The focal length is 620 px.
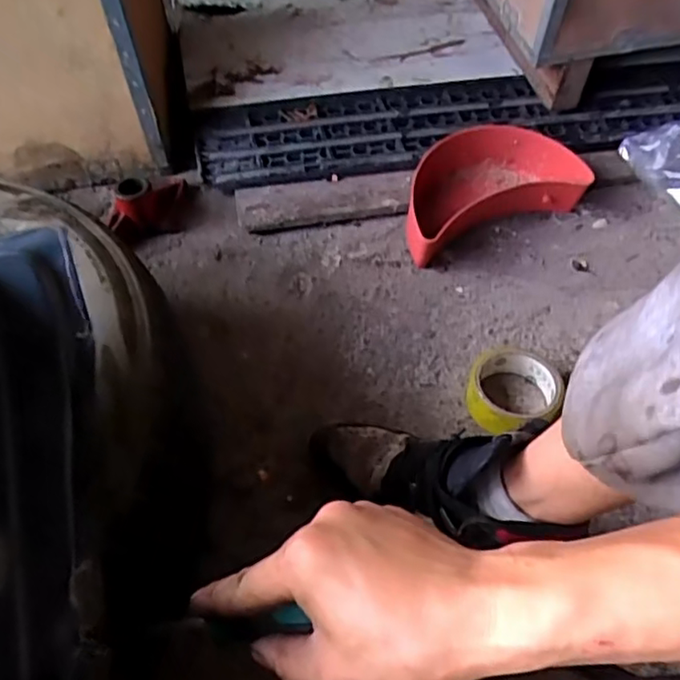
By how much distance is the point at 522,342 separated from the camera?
29.61 inches

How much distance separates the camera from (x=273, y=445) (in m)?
0.673

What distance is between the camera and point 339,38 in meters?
1.014

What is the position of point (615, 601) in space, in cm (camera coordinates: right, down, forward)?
(10.0, 9.5, 22.7)

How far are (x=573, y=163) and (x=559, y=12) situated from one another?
0.182m

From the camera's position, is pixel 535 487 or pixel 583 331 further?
pixel 583 331

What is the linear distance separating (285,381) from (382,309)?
15.5cm

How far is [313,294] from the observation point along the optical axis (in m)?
0.796

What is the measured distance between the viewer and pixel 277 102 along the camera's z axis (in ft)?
3.102

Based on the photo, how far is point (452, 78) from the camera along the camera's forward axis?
38.24 inches

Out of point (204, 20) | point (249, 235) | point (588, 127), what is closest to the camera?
point (249, 235)

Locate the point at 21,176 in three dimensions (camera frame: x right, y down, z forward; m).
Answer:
(-0.450, -0.230, 0.873)

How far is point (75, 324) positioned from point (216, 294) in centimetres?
36.8

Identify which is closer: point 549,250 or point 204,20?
point 549,250

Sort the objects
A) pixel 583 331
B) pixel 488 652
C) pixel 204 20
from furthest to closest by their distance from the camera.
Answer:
pixel 204 20, pixel 583 331, pixel 488 652

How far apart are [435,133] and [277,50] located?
0.304 m

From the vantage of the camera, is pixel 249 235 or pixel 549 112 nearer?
pixel 249 235

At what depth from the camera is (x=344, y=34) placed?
1.019m

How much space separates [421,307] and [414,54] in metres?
0.466

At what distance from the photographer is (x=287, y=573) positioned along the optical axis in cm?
26.5

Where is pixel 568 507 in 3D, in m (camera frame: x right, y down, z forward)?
(0.170, 0.124, 0.461)

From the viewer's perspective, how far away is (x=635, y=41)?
84.1cm

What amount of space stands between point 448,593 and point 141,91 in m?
0.762
